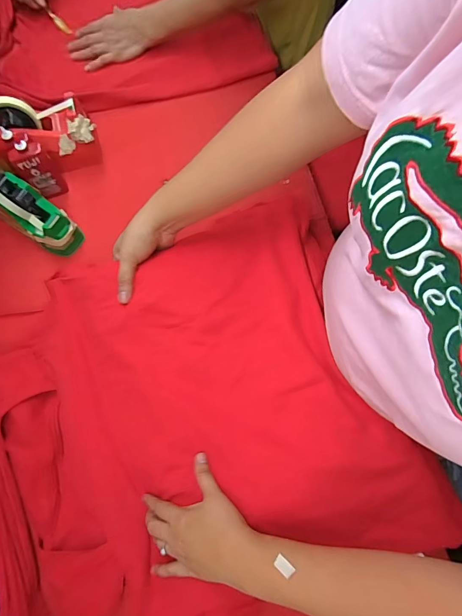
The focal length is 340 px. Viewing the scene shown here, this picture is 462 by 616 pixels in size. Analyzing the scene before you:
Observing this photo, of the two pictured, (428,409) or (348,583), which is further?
(348,583)

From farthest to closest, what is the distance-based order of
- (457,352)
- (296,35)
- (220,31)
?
(296,35) → (220,31) → (457,352)

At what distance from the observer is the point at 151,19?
0.703 meters

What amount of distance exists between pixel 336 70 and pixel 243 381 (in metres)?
0.333

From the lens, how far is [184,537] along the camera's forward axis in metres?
0.367

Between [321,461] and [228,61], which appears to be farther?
[228,61]

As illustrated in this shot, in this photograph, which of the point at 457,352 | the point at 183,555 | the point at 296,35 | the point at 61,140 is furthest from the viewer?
the point at 296,35

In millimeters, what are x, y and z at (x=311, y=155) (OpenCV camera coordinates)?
(85, -162, 425)

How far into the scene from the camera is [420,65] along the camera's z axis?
25.0 cm

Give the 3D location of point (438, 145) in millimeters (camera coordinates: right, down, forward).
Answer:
(120, -90, 232)

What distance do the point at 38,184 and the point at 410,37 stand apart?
1.856 ft

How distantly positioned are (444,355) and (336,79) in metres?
0.250

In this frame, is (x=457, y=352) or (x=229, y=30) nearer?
(x=457, y=352)

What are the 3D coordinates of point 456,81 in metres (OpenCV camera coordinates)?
(0.122, -0.120, 0.224)

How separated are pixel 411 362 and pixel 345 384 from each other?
0.198 metres

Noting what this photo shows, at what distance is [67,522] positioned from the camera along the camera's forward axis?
0.439 m

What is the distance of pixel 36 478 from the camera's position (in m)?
0.456

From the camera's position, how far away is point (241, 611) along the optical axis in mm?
376

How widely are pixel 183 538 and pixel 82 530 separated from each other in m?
0.184

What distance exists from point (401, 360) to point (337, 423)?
0.182 m

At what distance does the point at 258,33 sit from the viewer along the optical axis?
2.482 feet

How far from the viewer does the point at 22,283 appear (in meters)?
0.586

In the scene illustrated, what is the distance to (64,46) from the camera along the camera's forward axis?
745 mm
